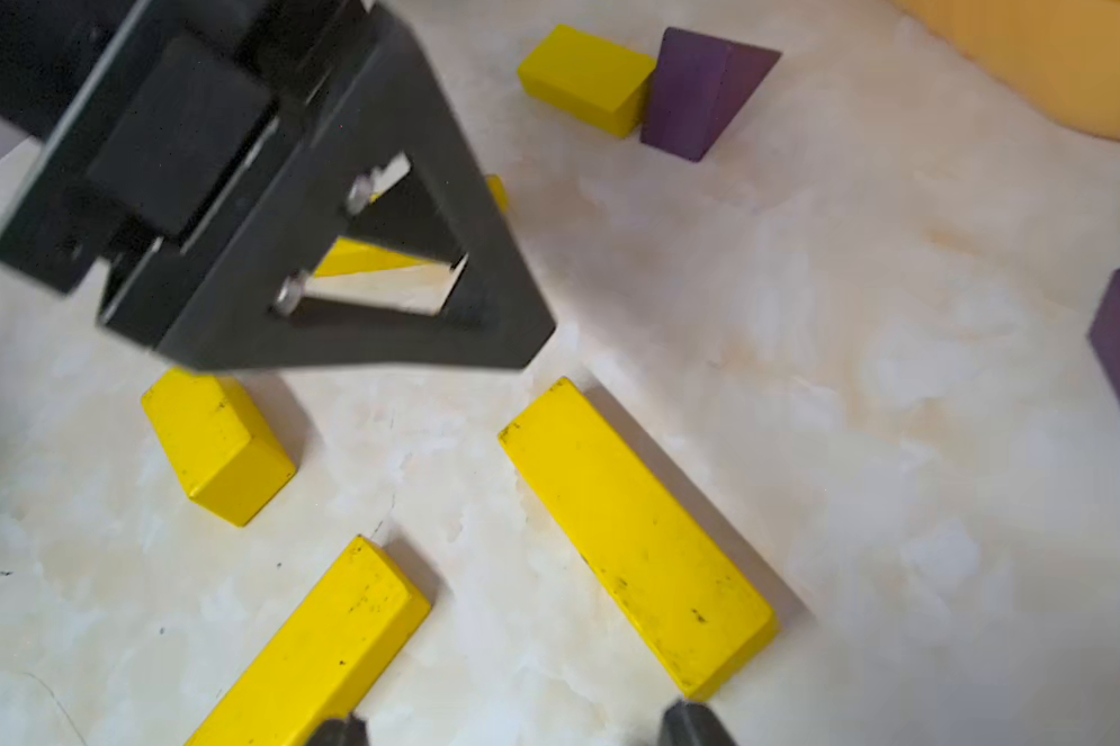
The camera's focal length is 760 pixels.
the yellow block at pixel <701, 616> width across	0.03 m.
